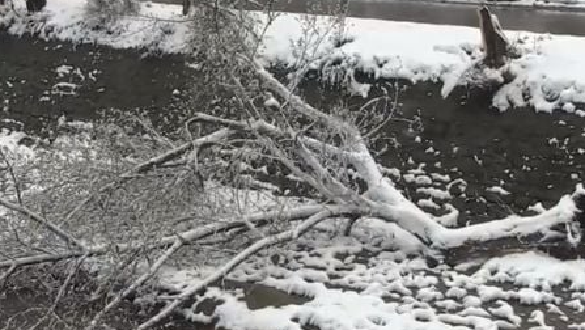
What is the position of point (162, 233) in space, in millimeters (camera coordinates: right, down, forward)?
(-1334, 707, 9019)

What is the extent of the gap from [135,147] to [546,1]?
1128cm

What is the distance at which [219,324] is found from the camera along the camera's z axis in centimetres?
876

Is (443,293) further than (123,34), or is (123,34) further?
(123,34)

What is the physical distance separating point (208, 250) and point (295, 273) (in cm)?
98

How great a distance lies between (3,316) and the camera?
918 cm

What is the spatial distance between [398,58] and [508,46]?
1.50m

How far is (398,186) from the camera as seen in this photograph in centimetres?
1135

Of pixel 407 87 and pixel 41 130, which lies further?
pixel 41 130

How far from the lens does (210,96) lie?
12249 millimetres

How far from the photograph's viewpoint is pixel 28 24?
16.0 m

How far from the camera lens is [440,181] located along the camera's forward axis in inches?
434

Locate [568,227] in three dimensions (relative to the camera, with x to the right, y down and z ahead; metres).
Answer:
(3.00, 0.68, 9.63)

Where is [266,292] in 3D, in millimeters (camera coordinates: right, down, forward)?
(-276, 1345, 9263)

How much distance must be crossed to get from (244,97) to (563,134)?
12.3ft

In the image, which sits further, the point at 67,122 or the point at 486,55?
the point at 67,122

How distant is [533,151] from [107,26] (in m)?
7.87

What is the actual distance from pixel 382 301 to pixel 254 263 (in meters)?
1.70

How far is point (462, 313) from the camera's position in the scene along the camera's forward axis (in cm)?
857

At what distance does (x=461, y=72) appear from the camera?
1122cm

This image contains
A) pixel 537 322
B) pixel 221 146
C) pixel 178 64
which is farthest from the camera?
pixel 178 64

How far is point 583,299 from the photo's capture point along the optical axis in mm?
8773

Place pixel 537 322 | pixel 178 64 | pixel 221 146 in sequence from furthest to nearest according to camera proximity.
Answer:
1. pixel 178 64
2. pixel 221 146
3. pixel 537 322
